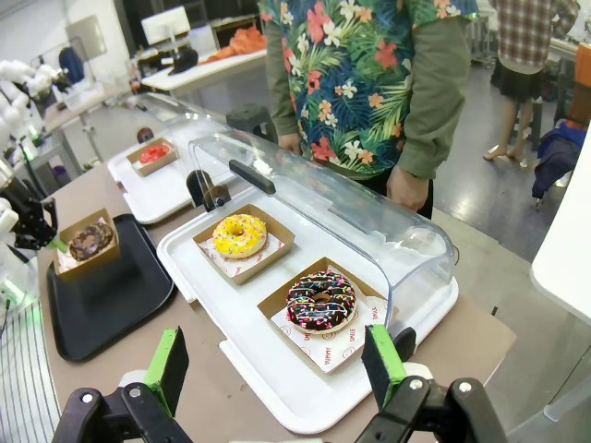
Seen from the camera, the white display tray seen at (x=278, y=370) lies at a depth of 15.9 in.
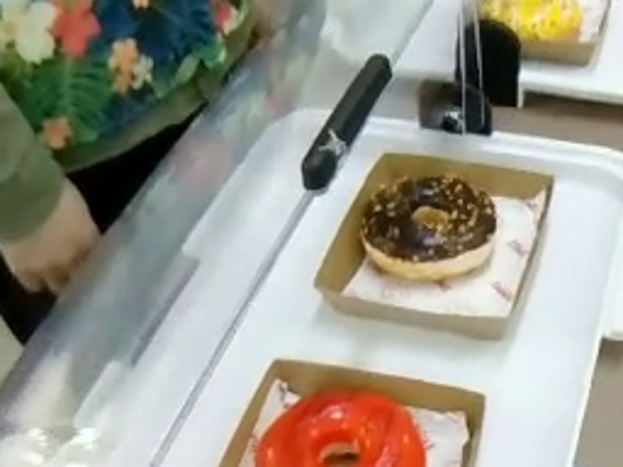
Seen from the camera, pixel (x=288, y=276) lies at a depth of 24.0 in.
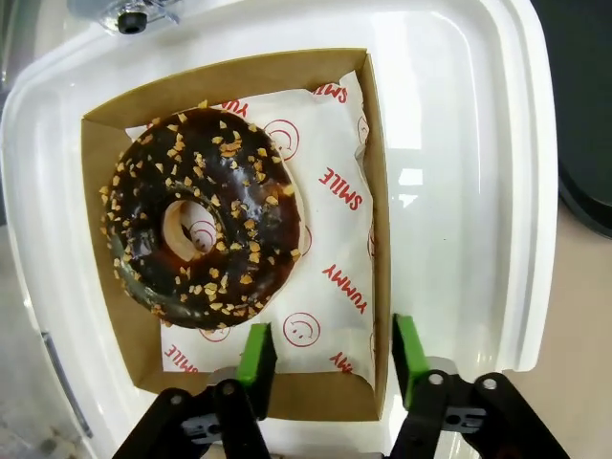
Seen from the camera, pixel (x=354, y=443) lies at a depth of 6.9 in.
